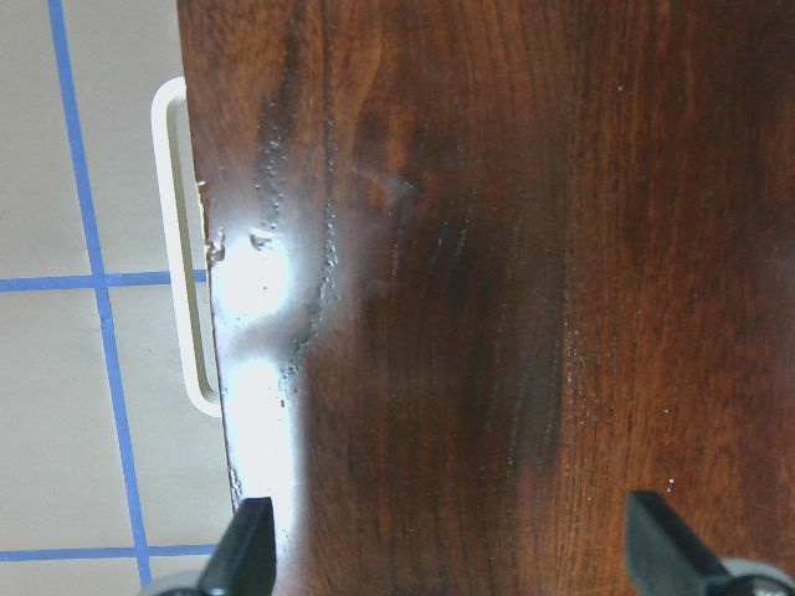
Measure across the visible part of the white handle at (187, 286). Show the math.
Actual size ≈ 16.2 cm
Endpoints: (165, 83), (201, 411)
Size in the image = sqrt((201 - 165)^2 + (411 - 83)^2) = 330 px
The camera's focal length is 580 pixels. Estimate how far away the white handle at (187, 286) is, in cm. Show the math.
Distance from the camera = focal length * actual size / size in the image = 580 * 16.2 / 330 = 28.5 cm
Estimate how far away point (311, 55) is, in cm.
21.8
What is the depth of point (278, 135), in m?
0.225
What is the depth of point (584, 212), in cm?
23.0
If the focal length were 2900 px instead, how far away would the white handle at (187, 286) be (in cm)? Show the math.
Distance from the camera = focal length * actual size / size in the image = 2900 * 16.2 / 330 = 142.4 cm
